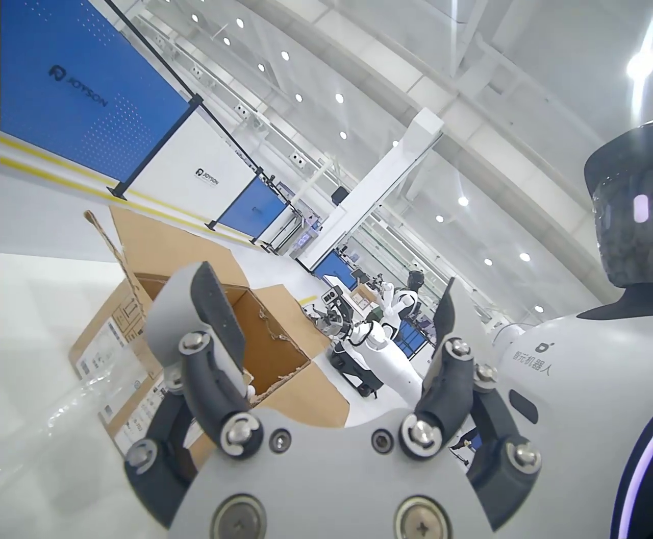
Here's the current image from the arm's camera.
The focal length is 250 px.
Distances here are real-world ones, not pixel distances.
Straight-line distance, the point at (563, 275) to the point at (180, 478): 7.45 metres.
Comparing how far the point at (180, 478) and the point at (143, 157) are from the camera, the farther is the point at (143, 157).
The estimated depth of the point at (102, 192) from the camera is 2.02 metres.
